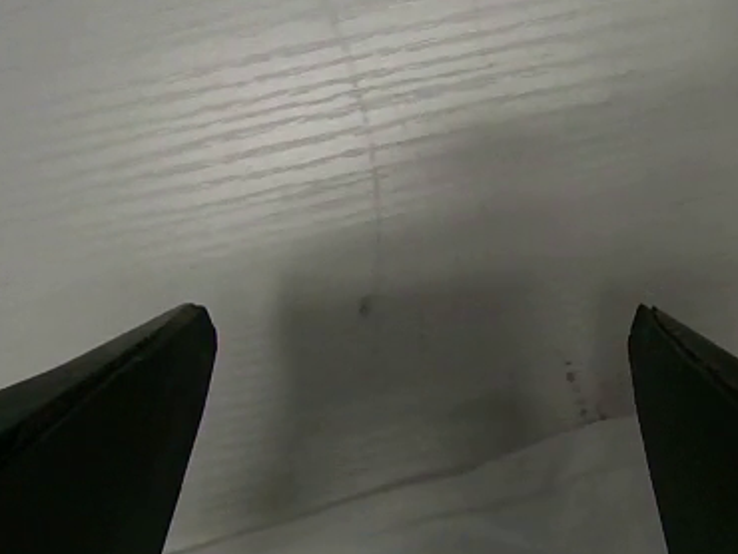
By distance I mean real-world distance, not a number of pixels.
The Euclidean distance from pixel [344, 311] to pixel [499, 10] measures 3 inches.
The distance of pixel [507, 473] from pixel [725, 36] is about 4 inches.
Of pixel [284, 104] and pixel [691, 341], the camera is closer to pixel [691, 341].
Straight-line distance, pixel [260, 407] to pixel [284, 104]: 3 inches.
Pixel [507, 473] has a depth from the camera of 7 inches.
